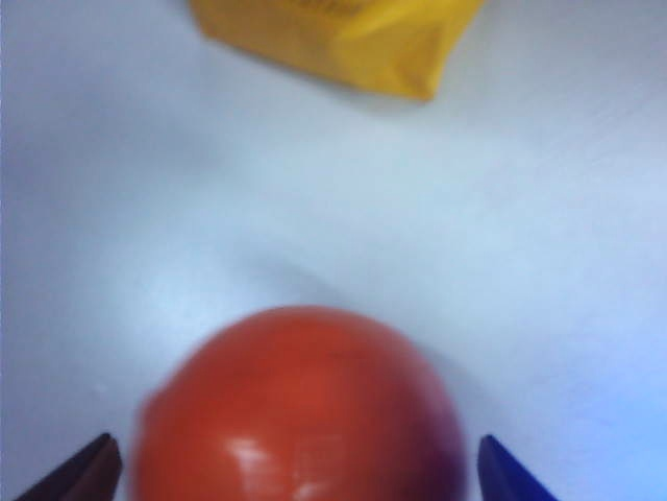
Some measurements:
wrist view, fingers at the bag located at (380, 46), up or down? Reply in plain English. The answer is up.
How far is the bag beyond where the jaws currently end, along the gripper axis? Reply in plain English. Something like 4 inches.
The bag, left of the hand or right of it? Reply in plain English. My answer: right.
